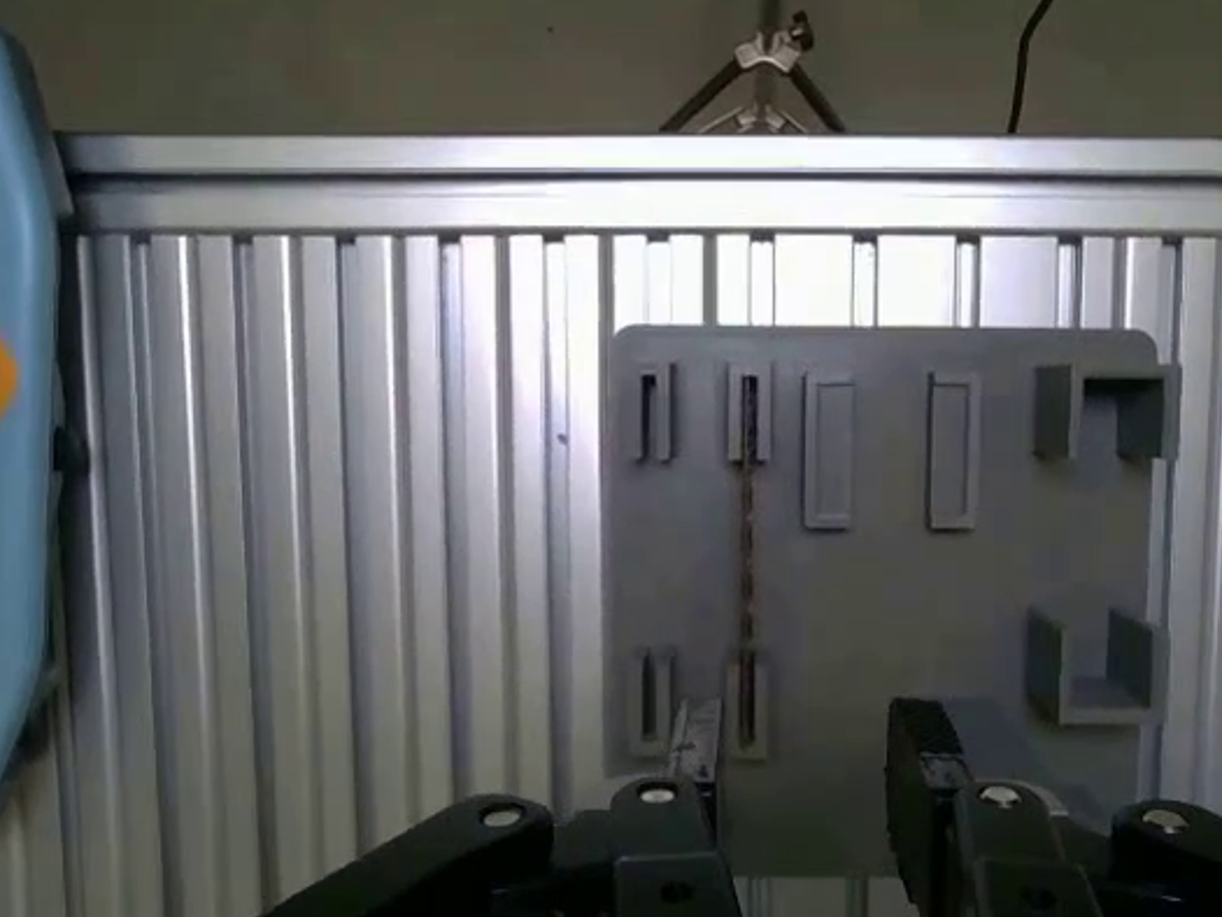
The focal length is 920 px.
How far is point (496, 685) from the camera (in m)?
0.36
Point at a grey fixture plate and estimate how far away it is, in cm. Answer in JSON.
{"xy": [953, 480], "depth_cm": 34.4}
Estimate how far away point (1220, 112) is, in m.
1.09
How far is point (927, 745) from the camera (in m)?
0.13
